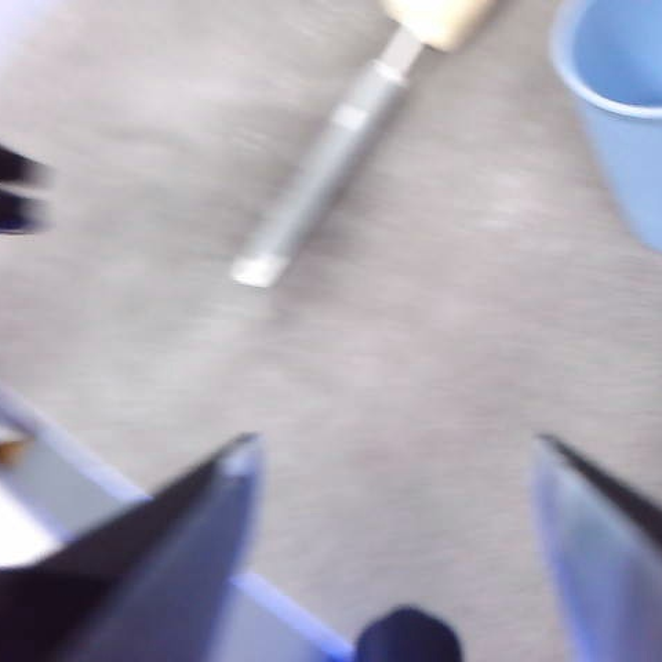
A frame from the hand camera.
Query: Whats the length of the grey handle
I need it in metres.
Result: 0.165
Query: How far back from the lens is the grey handle? I need it in metres.
Result: 0.390
